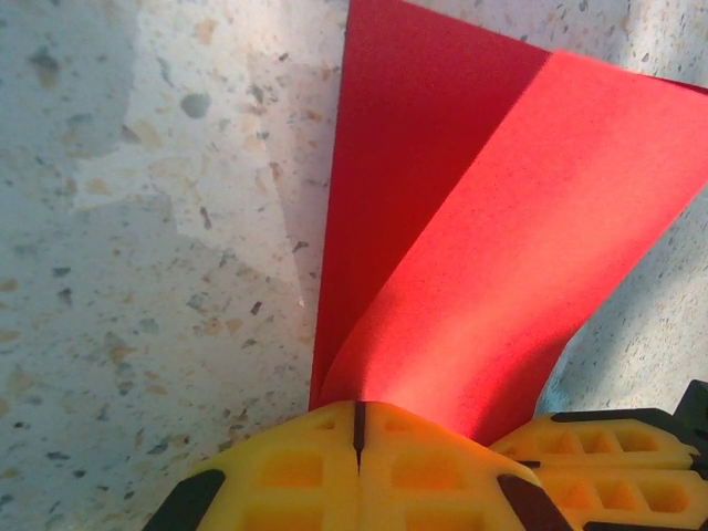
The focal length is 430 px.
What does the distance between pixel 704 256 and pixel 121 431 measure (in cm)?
27.9

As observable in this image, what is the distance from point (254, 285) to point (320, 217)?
0.050 ft

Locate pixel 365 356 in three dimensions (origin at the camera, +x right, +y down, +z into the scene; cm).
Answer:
(0.2, 1.9, 8.9)

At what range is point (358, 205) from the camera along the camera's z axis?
7.4 centimetres

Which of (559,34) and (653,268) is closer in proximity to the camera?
(559,34)

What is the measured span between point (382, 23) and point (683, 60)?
123 mm

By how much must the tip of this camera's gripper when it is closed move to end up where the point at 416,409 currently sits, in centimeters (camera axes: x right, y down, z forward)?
(1.4, 0.2, 1.5)

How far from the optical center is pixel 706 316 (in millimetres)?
288

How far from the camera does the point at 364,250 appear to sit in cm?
7.9

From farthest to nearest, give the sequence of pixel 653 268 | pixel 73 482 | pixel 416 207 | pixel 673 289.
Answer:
pixel 673 289 > pixel 653 268 > pixel 416 207 > pixel 73 482

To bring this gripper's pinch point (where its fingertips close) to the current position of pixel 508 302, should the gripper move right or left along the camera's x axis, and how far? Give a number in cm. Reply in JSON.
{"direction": "right", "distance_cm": 4.0}

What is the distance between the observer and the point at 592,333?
16.7 centimetres

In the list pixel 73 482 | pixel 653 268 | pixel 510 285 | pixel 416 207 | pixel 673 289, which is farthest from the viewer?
pixel 673 289

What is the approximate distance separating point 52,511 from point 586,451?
5.62 inches

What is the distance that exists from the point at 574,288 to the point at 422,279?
0.223 ft

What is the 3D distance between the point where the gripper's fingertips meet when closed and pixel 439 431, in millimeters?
24

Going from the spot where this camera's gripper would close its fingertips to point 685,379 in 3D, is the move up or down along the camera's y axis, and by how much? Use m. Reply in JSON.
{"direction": "down", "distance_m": 0.052}

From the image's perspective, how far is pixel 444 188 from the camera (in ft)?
0.278

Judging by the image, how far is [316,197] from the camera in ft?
0.228

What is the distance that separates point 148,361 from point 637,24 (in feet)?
0.448

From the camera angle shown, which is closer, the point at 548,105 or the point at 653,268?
the point at 548,105

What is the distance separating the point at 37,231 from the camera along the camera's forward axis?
0.049 metres

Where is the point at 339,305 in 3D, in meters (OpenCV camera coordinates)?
(-0.003, 0.008, 0.080)

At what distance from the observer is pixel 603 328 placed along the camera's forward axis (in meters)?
0.171

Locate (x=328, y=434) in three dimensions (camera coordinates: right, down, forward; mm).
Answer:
(-4, 29, 74)

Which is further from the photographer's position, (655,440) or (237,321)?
(655,440)

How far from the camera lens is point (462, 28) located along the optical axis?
73 millimetres
